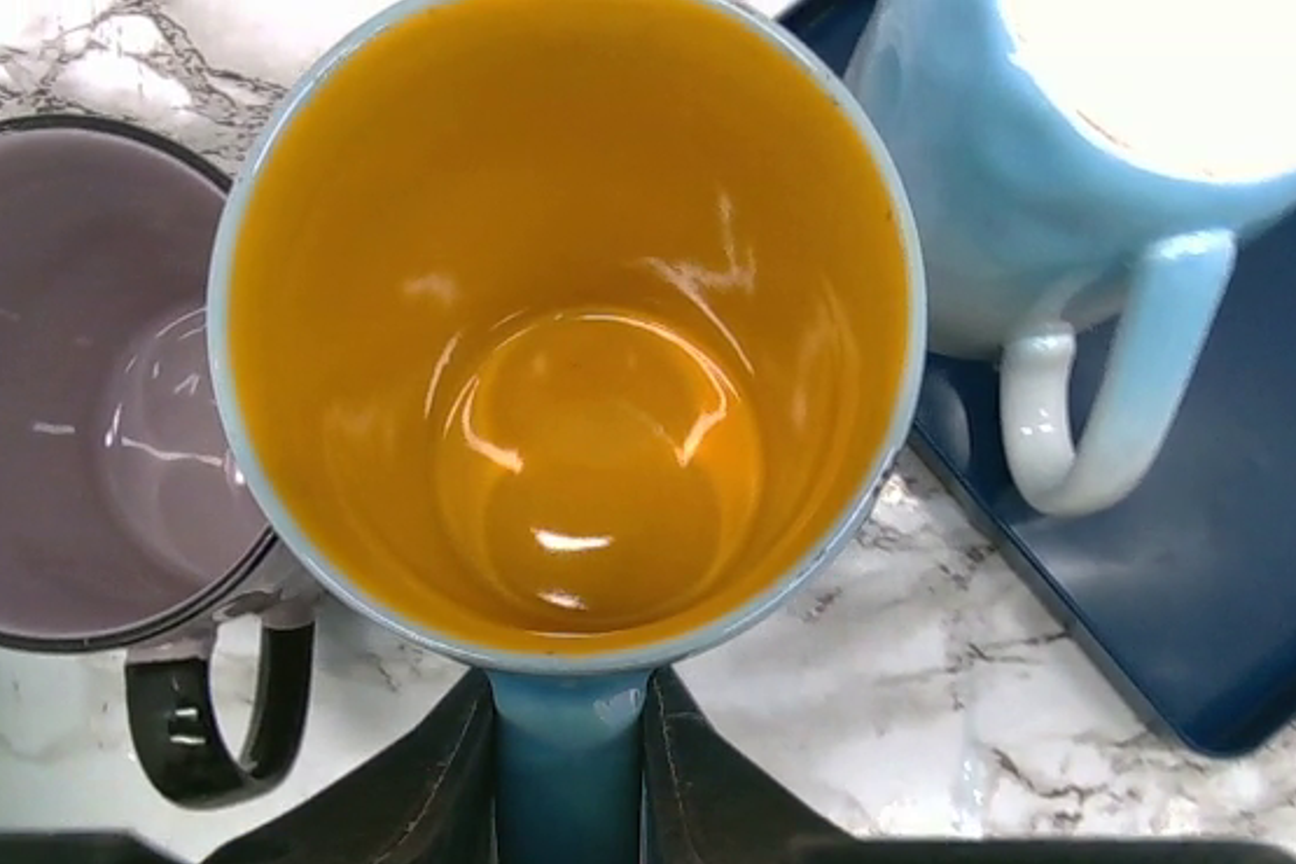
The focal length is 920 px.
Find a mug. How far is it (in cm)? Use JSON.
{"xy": [566, 300], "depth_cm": 15.2}
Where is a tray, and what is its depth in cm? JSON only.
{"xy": [1208, 591], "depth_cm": 23.4}
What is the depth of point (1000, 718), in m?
0.24
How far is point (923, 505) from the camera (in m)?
0.24
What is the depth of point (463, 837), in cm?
9.7
